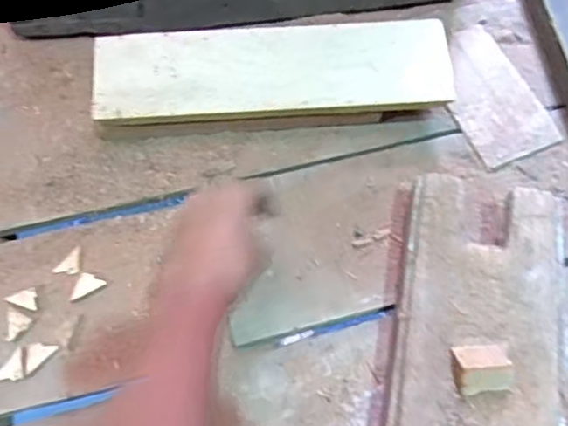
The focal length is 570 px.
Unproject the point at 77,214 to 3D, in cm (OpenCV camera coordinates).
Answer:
(-23.1, 0.1, 63.6)

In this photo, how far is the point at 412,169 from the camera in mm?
656

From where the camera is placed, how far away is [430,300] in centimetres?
51.5

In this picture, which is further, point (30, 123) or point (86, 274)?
point (30, 123)

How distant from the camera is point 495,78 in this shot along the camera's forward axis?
710mm

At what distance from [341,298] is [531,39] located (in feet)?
1.470

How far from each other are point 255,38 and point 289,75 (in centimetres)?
6.1

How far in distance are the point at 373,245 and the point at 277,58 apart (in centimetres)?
23.8

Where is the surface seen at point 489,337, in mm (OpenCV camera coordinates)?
(181, 110, 502)

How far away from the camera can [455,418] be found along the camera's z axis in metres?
0.469

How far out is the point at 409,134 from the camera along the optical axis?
0.682 metres

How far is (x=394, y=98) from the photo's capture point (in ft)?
2.098

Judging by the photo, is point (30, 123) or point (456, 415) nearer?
point (456, 415)

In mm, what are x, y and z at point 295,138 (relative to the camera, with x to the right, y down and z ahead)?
(14, -89, 681)

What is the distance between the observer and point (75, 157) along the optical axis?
2.177 ft

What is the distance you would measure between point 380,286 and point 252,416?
7.16 inches

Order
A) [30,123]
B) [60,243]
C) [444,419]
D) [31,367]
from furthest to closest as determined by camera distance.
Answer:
[30,123] > [60,243] > [31,367] > [444,419]

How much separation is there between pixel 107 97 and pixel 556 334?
510 mm

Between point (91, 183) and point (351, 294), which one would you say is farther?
point (91, 183)

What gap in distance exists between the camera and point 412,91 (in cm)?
64.4

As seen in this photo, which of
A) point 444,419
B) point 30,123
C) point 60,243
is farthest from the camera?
point 30,123

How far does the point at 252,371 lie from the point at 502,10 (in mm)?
584

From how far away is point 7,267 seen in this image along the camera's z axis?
1.969ft
